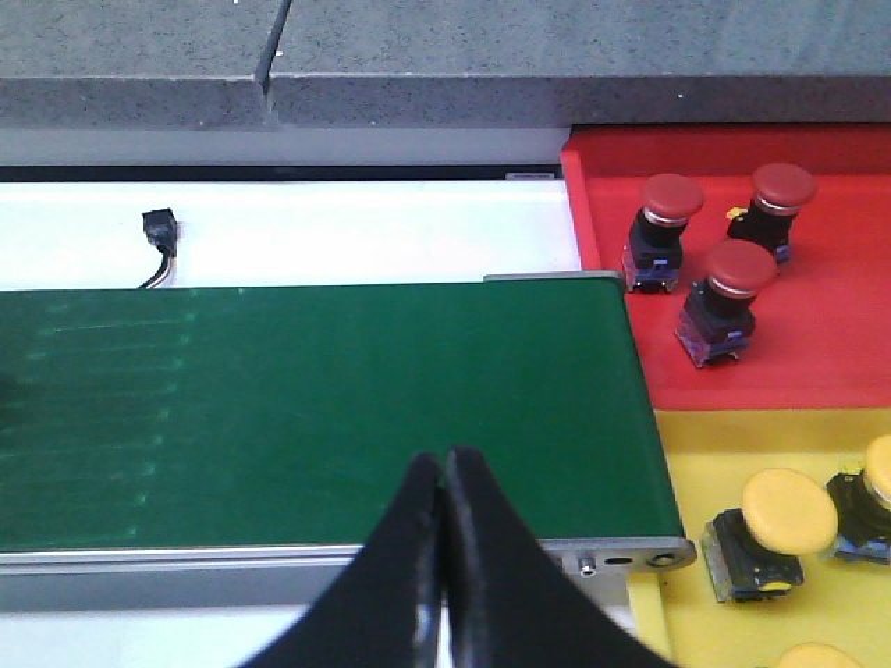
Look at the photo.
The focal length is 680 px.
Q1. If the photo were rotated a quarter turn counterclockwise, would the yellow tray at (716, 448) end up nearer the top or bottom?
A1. top

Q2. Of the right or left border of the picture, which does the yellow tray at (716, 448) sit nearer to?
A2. right

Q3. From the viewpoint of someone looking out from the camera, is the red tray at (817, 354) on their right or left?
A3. right

